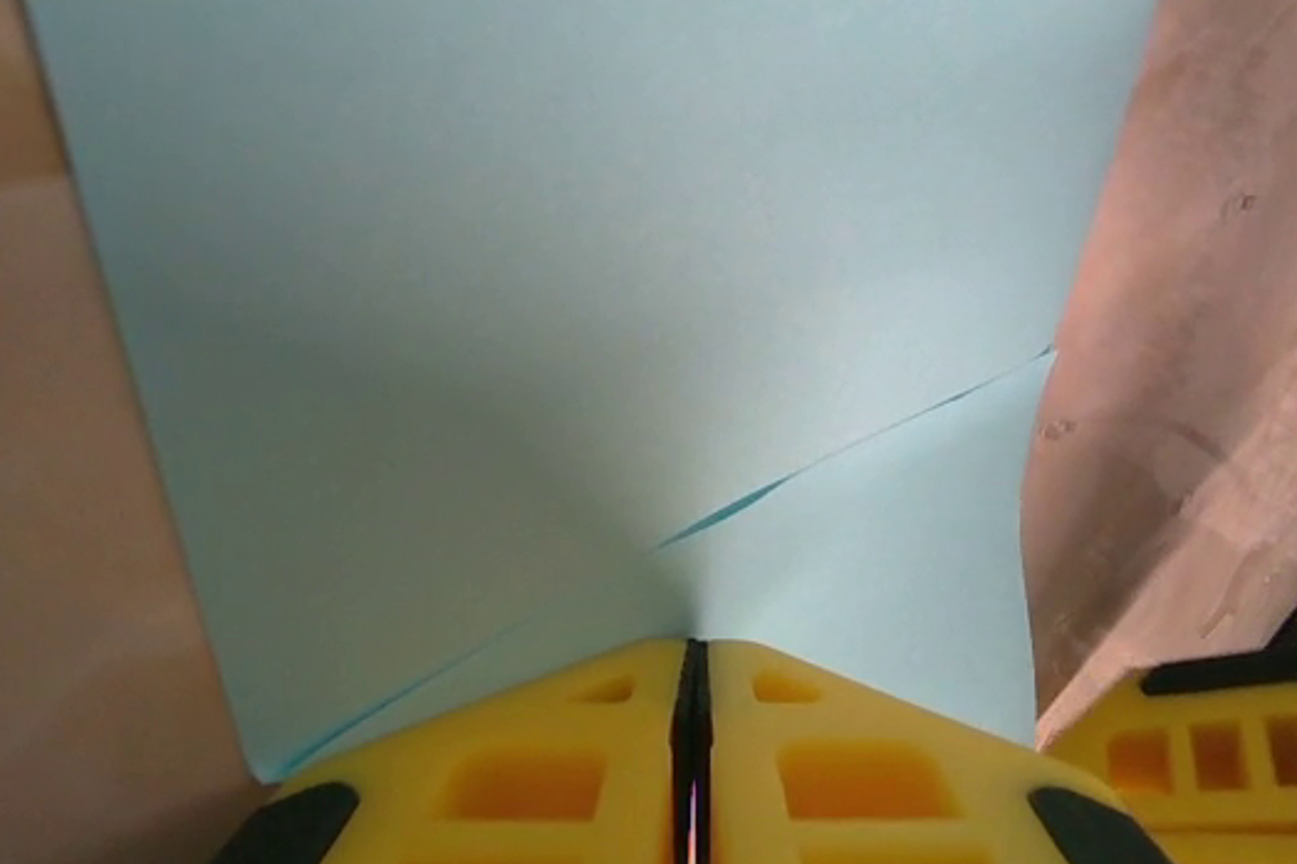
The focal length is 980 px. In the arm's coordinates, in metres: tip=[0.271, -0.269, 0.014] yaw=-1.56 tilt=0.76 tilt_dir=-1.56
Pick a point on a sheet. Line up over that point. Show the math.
Sheet: pixel (602, 174)
Going straight down, the gripper lands at: (679, 677)
Offset right in the picture ≈ -0.009 m
Offset up in the picture ≈ 0.052 m
Picture right, in the arm's axes = (cos(yaw), sin(yaw)) = (cos(-1.56), sin(-1.56)) = (0.011, -1.000)
Picture up, in the arm's axes = (-sin(yaw), cos(yaw)) = (1.000, 0.011)
Move = offset right × picture right + offset up × picture up = -0.009 × (0.011, -1.000) + 0.052 × (1.000, 0.011) = (0.052, 0.010) m
Target = tip + move = (0.271, -0.269) + (0.052, 0.010) = (0.323, -0.259) m
Length of the move = √(0.052² + 0.010²) = 0.053 m
Lined up before the move (within 0.02 m)? 0.053 ≥ 0.02, so no
